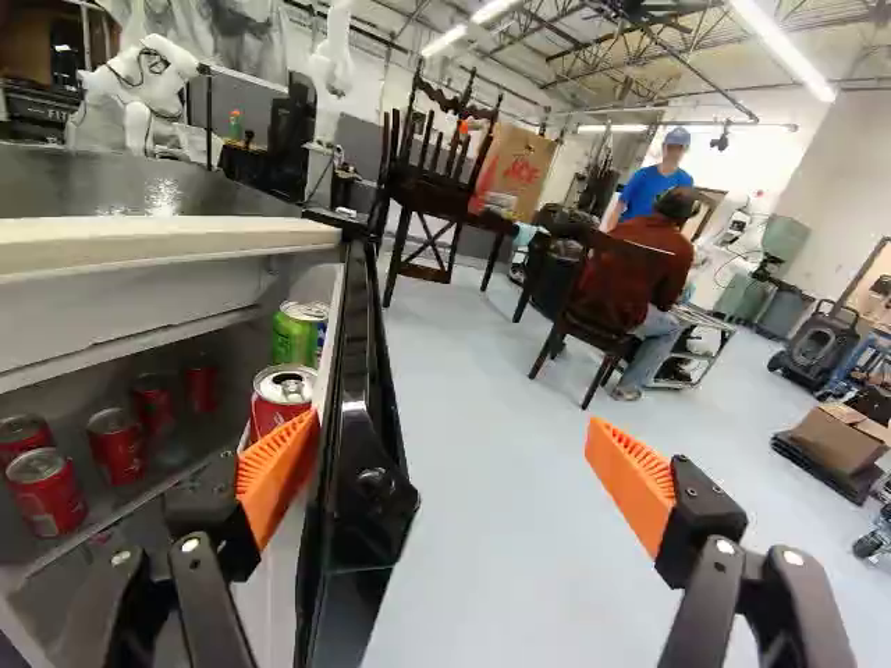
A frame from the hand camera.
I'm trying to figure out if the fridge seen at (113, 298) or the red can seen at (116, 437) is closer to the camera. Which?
fridge
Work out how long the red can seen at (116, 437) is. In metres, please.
0.109
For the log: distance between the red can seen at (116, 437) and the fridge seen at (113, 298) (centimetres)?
22.5
